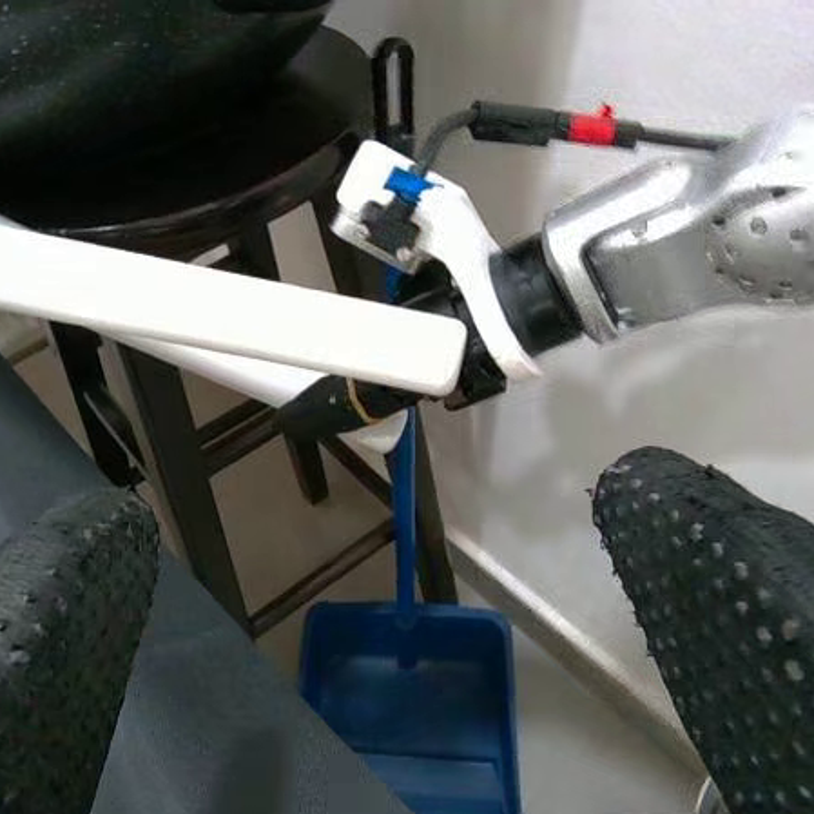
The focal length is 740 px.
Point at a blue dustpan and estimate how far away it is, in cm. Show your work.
Location: (407, 678)
Edges: (301, 653), (509, 643)
Span in the image = sqrt((509 - 301)**2 + (653 - 643)**2) = 208 px
Actual span ~ 25.1 cm
Depth = focal length * actual span / span in the image = 740 * 25.1 / 208 = 89.3 cm
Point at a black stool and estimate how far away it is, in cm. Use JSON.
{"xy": [209, 191], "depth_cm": 37.6}
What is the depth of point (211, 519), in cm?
64.8
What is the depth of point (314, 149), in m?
0.394
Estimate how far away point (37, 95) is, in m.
0.306
